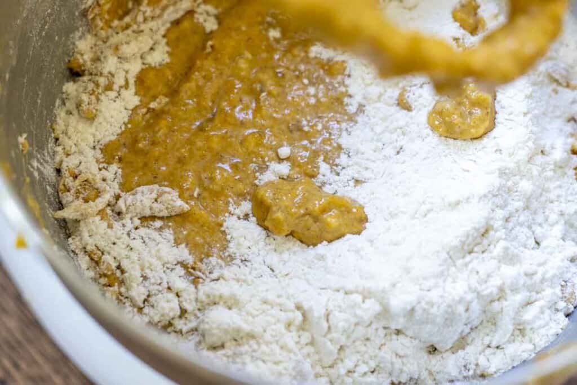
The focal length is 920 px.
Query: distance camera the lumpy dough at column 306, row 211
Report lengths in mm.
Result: Depth: 318 millimetres.
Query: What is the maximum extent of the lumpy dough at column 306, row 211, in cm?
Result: About 4.0 centimetres, I think.
